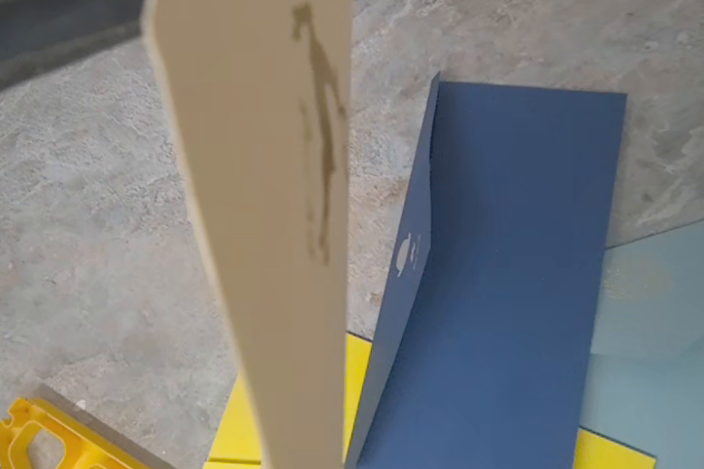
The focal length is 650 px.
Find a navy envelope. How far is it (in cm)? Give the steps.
Position in the image: (468, 412)
Endpoints: (385, 287), (594, 319)
Span in pixels = sqrt((594 - 385)^2 + (319 - 287)^2) = 211 px
Actual span: about 11.3 cm
Distance = focal length * actual span / span in pixels = 650 * 11.3 / 211 = 34.8 cm
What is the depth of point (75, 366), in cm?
43.5
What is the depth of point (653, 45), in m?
0.373
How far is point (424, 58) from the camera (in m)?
0.416
